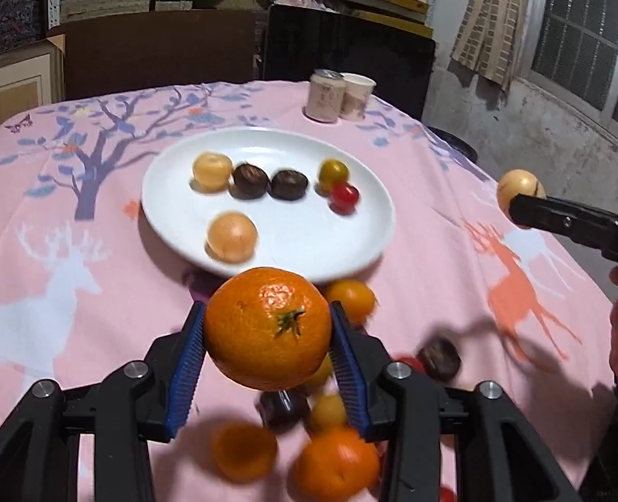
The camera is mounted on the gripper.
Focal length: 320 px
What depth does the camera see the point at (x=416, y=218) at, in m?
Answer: The point at (x=416, y=218) lies at roughly 0.384 m from the camera.
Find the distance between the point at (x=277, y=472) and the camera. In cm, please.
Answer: From where the picture was taken, the point at (x=277, y=472) is about 16.0 cm away.
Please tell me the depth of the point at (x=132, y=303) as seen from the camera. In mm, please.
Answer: Seen from the camera, the point at (x=132, y=303) lies at a depth of 219 mm.
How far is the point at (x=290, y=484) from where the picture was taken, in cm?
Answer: The z-distance from the camera to the point at (x=290, y=484) is 15.7 cm.
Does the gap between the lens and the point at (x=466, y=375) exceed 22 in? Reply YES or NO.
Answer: NO
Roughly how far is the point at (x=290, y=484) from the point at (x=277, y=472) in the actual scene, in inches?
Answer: The 3D distance between the point at (x=290, y=484) and the point at (x=277, y=472) comes to 0.5 in.
